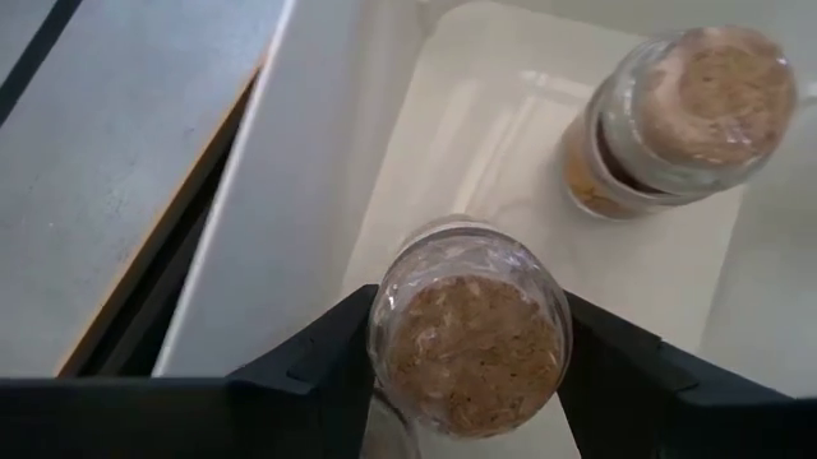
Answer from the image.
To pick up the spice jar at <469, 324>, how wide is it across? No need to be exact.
4 cm.

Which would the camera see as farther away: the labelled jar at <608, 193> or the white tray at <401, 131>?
The white tray.

